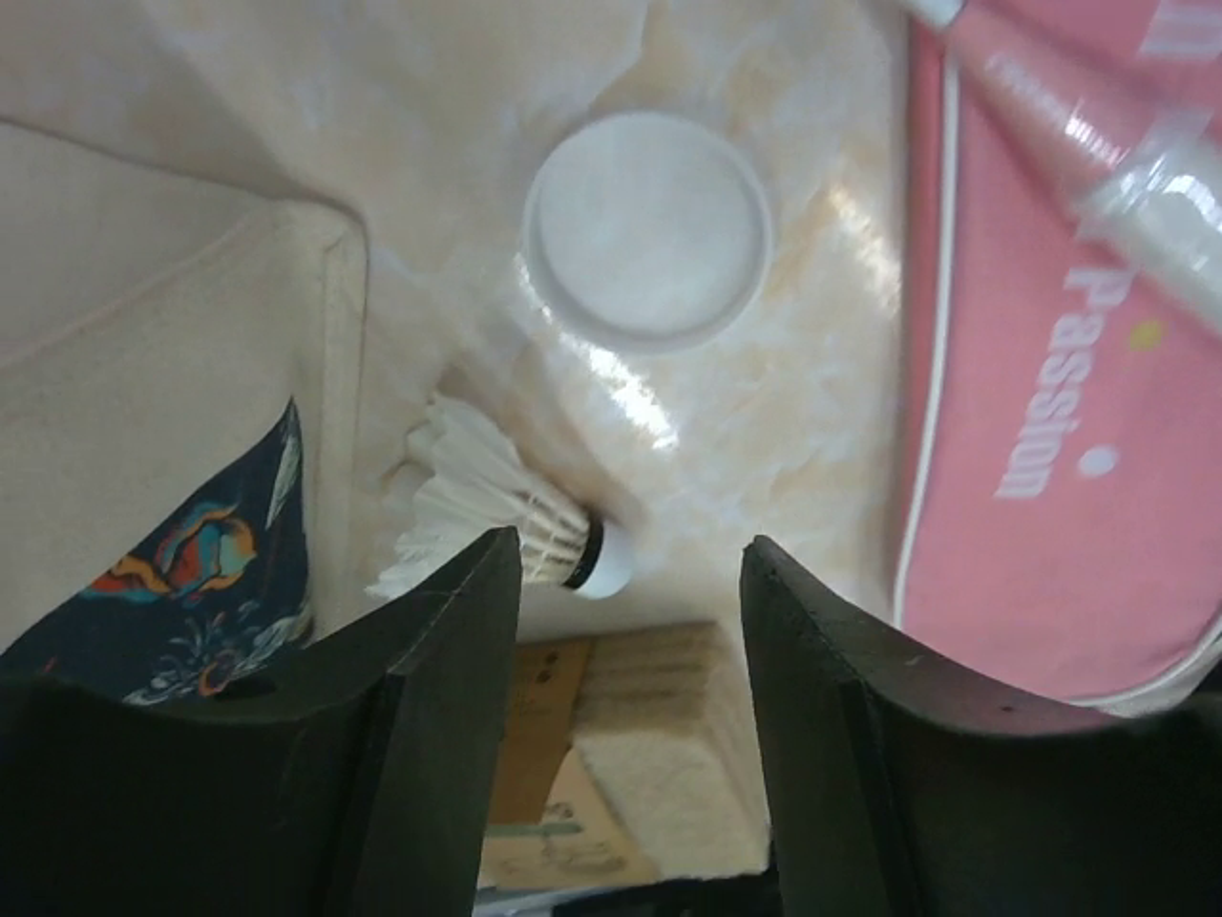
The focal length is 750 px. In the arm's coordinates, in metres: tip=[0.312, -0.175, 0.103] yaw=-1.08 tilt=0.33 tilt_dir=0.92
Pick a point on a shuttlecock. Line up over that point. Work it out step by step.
Shuttlecock: pixel (478, 507)
Going straight down, the gripper lands at: (670, 365)
Offset right in the picture ≈ -0.051 m
Offset up in the picture ≈ -0.030 m
Picture right, in the arm's axes = (cos(yaw), sin(yaw)) = (cos(-1.08), sin(-1.08)) = (0.471, -0.882)
Picture up, in the arm's axes = (-sin(yaw), cos(yaw)) = (0.882, 0.471)
Move = offset right · picture right + offset up · picture up = -0.051 · (0.471, -0.882) + (-0.030) · (0.882, 0.471) = (-0.050, 0.031) m
Target = tip + move = (0.312, -0.175) + (-0.050, 0.031) = (0.262, -0.144) m
Distance to move = √((-0.050)² + 0.031²) = 0.059 m
Lined up to begin with (within 0.02 m)? 0.059 ≥ 0.02, so no
